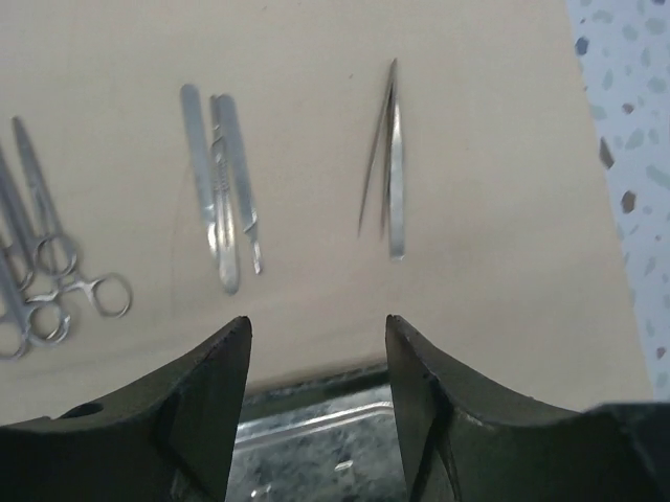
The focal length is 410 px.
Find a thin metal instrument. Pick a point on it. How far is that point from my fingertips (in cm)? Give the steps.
Where the fingertips would meet: at (319, 321), depth ≈ 14.8 cm
Thin metal instrument: at (226, 105), depth ≈ 28.0 cm
Forward = object depth − fingertip depth = 28.0 − 14.8 = 13.2 cm
Right of the fingertips ≈ -7.1 cm
Down from the fingertips ≈ -12.7 cm
Distance = √(forward² + right² + down²) = √(13.2² + (-7.1)² + (-12.7)²) = 19.6 cm
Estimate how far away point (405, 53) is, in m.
0.30
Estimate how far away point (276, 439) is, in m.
0.28
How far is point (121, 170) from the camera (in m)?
0.27
